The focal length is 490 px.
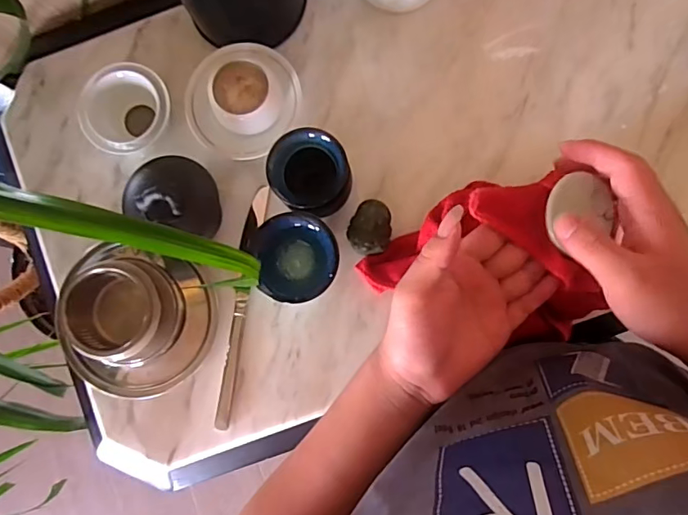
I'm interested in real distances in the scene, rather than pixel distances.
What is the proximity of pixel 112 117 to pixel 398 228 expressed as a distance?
0.845 feet

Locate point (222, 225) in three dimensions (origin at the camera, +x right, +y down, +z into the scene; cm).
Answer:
(-10.2, -2.5, 43.1)

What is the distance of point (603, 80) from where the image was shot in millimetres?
411

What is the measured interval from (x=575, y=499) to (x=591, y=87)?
34.1 cm

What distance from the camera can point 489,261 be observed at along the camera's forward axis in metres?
0.313

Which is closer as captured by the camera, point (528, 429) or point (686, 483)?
point (686, 483)

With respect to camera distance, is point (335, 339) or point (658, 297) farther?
point (335, 339)

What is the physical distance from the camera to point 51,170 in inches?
17.98

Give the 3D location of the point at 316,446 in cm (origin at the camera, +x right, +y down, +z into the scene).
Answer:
(-1.7, 12.4, 31.1)

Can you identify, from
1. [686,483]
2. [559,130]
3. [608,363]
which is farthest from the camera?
[559,130]

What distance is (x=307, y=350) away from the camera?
414 mm

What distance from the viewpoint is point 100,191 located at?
1.491 ft

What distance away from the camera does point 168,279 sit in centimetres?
41.6

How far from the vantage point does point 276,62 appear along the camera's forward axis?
1.375 feet

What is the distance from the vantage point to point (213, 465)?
1.404 feet

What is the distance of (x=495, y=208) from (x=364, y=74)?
19.7 centimetres

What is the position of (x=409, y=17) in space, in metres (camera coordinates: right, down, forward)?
(0.058, -0.204, 0.438)

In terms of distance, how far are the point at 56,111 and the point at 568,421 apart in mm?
480

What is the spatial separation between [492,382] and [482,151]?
0.201 m

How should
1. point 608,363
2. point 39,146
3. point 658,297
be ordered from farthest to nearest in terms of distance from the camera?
point 39,146
point 608,363
point 658,297

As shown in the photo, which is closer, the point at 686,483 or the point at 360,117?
the point at 686,483

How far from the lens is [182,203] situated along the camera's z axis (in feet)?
1.253

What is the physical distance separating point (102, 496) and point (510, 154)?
1.514m
